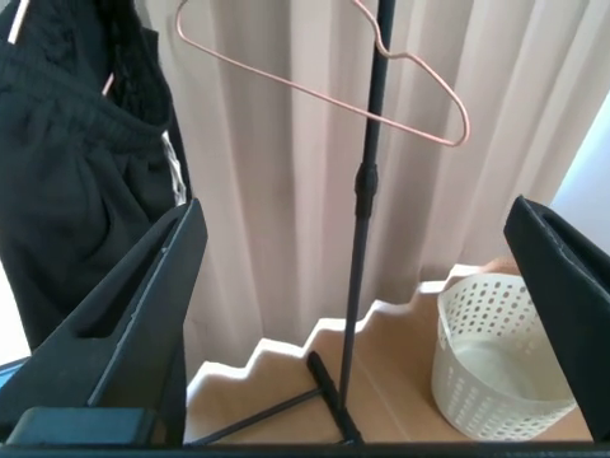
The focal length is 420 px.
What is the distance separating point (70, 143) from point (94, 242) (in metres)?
0.086

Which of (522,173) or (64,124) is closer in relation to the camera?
(64,124)

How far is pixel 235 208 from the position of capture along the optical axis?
94.2cm

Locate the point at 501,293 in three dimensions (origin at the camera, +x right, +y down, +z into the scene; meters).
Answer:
(0.577, 0.190, 1.187)

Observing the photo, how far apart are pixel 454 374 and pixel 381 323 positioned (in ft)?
1.488

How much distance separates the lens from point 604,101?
1179 millimetres

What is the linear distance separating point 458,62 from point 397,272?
2.230 ft

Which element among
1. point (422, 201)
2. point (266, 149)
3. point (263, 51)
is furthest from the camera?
point (422, 201)

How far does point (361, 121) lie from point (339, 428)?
2.735ft

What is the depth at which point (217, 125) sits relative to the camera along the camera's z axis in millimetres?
788

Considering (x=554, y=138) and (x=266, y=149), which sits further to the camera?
(x=554, y=138)

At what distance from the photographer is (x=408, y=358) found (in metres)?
1.317

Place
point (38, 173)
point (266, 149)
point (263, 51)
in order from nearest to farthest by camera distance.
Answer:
point (38, 173)
point (263, 51)
point (266, 149)

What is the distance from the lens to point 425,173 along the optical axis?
1056mm

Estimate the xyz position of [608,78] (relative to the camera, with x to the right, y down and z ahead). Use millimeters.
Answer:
(849, -423, 1108)

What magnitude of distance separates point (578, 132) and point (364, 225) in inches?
37.98

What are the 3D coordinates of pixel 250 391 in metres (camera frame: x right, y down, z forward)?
(-0.162, 0.486, 1.245)

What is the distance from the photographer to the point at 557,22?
0.900 m

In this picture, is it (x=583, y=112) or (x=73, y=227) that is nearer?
(x=73, y=227)

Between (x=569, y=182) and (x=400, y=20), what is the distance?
0.971m

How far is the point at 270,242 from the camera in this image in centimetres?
102.3

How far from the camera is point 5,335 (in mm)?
1190

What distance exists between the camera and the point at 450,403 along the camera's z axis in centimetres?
107.1
